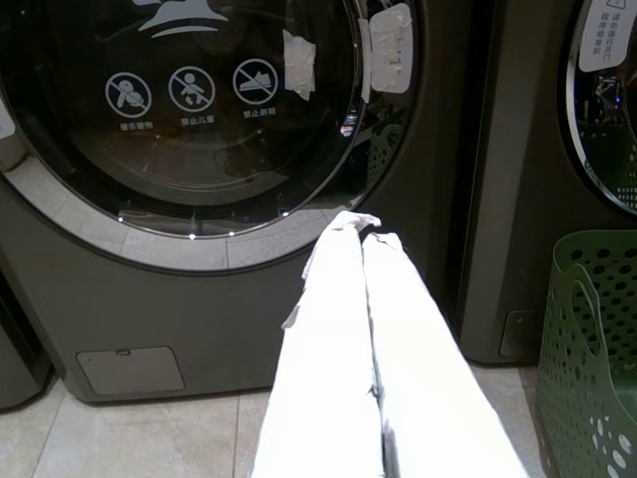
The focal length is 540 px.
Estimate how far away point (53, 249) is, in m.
0.74
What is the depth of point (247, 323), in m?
0.86
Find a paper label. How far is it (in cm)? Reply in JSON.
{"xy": [393, 35], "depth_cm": 61.2}
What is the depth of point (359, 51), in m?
0.62
